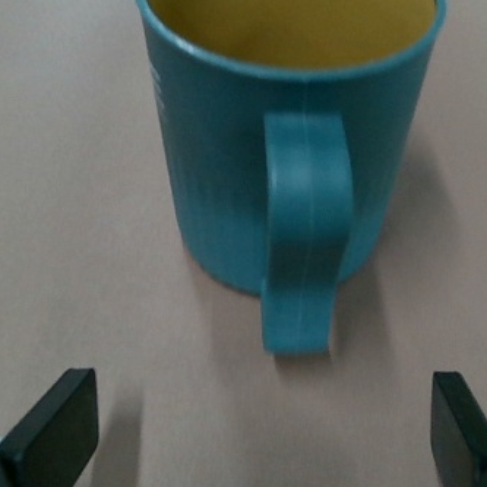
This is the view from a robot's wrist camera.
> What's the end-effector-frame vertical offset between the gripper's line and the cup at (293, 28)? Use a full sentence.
To bring the jaws onto the cup vertically in the wrist view, the gripper should travel 4.2 inches up.
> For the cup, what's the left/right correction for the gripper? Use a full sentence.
Lining my fingers up with the cup takes a sideways move of 0.3 inches to the right.
